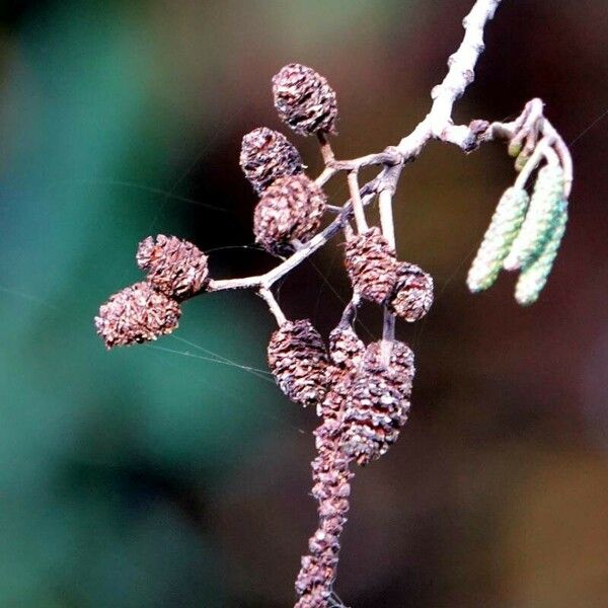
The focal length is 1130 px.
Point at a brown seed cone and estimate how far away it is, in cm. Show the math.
Position in the image: (377, 400)
Edges: (359, 463), (396, 342)
Span in the image = √((396 − 359)² + (463 − 342)²) = 127 px
Real span ≈ 1.9 cm
Depth = focal length × real span / span in the image = 1130 × 1.9 / 127 = 16.9 cm
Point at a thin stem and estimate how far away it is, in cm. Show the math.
Position in the image: (302, 252)
Edges: (199, 293), (381, 177)
Span in the image = √((381 − 199)² + (293 − 177)²) = 216 px
Real span ≈ 3.3 cm
Depth = focal length × real span / span in the image = 1130 × 3.3 / 216 = 17.3 cm
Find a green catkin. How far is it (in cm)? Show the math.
Position in the image: (542, 261)
Edges: (522, 305), (566, 201)
Span in the image = √((566 − 522)² + (305 − 201)²) = 113 px
Real span ≈ 1.6 cm
Depth = focal length × real span / span in the image = 1130 × 1.6 / 113 = 16.0 cm
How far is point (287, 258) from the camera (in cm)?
17.5
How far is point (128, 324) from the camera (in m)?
0.179
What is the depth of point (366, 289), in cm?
16.4
